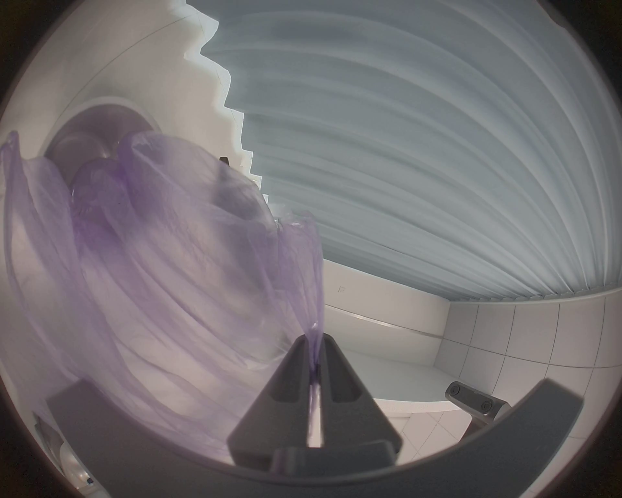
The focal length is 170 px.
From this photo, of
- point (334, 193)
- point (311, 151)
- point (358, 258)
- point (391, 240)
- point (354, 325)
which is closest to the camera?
point (311, 151)

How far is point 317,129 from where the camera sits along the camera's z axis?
1.779 feet

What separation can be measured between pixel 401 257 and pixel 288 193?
105.8 cm

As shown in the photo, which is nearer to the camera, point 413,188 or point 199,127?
point 199,127

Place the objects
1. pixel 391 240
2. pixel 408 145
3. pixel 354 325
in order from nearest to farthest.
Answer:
pixel 408 145 < pixel 391 240 < pixel 354 325

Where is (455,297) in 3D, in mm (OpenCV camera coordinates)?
(2093, 703, 1901)

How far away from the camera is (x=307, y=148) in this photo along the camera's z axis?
59.6 cm

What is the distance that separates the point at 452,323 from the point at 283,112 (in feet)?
10.259

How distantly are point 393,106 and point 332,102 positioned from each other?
0.179 meters

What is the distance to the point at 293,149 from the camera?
0.613 meters

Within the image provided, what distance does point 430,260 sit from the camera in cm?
117.9

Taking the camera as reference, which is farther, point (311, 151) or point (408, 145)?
point (311, 151)

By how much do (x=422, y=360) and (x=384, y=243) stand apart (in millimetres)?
2284

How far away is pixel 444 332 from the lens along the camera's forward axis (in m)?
2.040

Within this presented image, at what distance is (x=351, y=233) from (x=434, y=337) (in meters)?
2.354

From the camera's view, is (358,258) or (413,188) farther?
(358,258)

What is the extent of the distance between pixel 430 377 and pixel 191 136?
10.493 feet

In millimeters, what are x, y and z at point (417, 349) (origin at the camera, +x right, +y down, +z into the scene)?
(1611, 1534, 2051)

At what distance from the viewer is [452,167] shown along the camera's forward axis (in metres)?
0.413

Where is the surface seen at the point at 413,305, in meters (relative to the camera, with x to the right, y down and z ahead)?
(1.516, 0.843, 2.186)

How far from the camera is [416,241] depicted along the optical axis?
3.278 ft

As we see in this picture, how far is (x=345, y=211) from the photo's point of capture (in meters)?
0.976

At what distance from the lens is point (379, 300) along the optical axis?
2.241m
